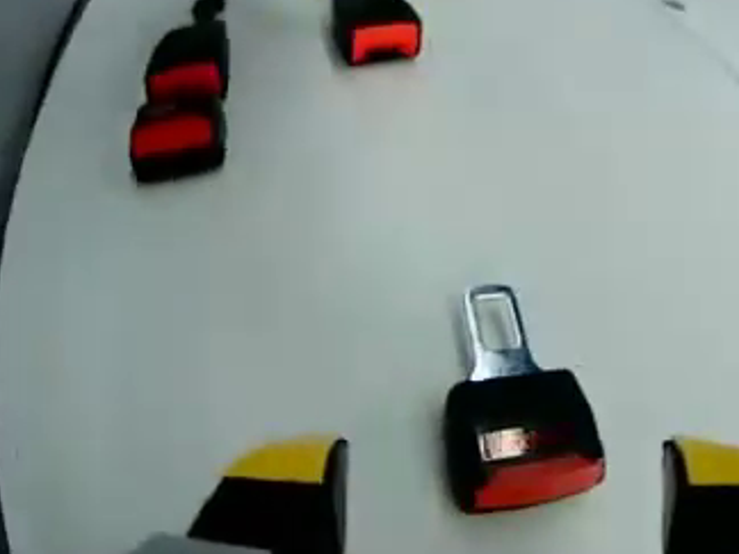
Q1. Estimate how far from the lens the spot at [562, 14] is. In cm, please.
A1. 34.7 centimetres.

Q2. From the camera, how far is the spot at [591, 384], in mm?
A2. 183 millimetres.

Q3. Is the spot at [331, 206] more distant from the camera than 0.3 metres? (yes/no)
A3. No.

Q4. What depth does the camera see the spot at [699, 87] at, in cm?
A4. 30.4 centimetres.

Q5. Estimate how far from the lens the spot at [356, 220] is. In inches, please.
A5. 8.9 inches.

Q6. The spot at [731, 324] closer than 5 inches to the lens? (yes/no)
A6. No.

